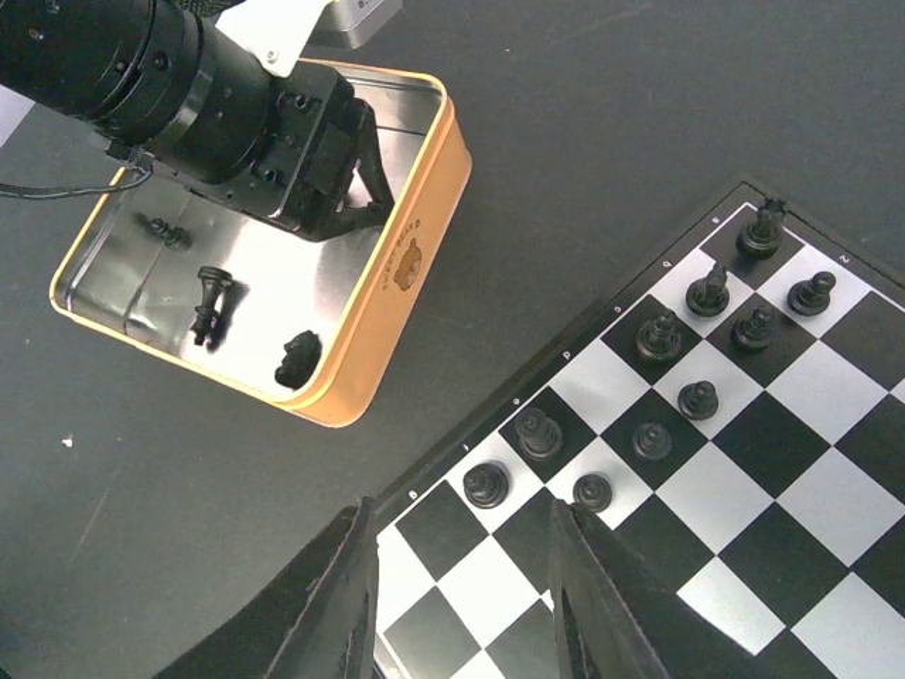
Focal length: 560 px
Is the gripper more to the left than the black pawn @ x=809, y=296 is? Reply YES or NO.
YES
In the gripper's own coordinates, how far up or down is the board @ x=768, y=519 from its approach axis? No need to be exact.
You'd move 8 cm down.
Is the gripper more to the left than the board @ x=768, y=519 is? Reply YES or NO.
YES
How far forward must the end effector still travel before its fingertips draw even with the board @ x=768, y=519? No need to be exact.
The board @ x=768, y=519 is 9 cm ahead.
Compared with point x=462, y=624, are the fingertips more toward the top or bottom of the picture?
The fingertips are closer to the top edge than point x=462, y=624.
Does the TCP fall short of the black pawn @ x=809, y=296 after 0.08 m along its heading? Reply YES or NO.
YES
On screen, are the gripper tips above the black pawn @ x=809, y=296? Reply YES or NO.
NO.
